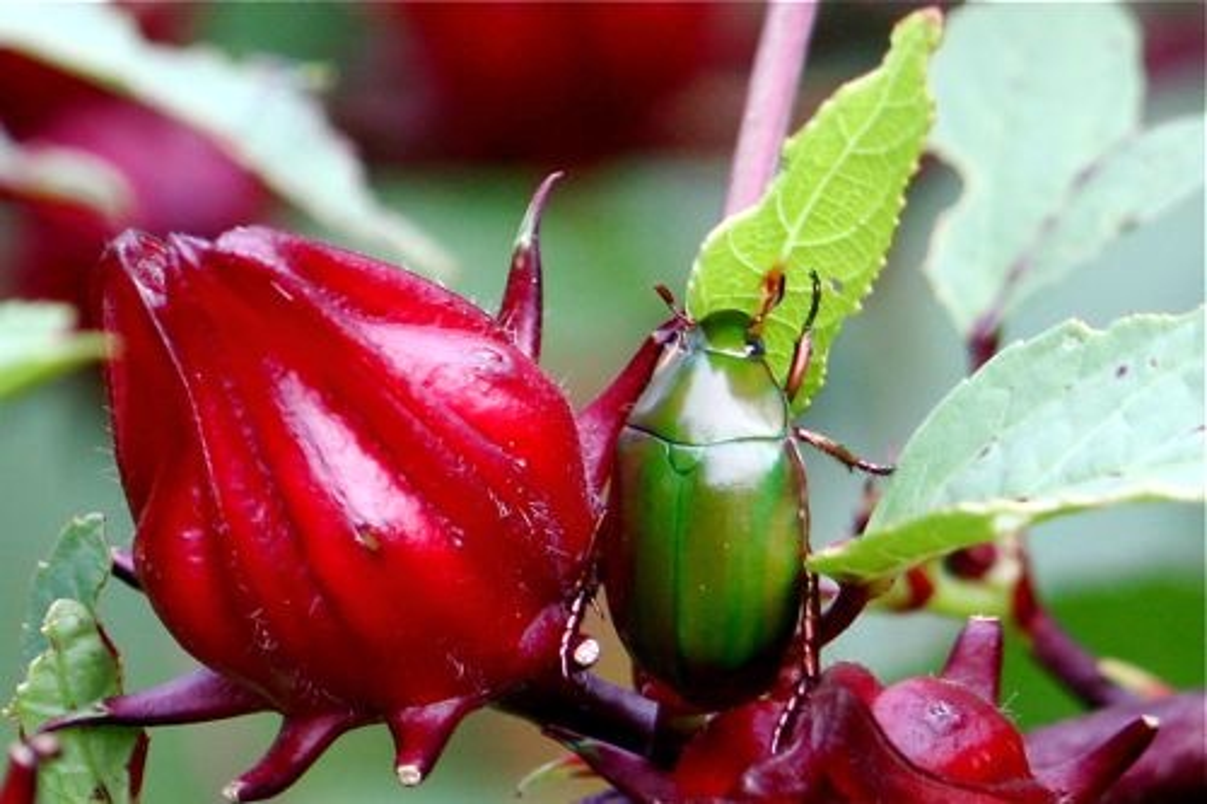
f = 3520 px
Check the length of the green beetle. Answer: 3.2 cm
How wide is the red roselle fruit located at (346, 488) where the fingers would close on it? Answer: 3.8 cm
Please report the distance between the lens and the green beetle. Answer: 25.7 cm
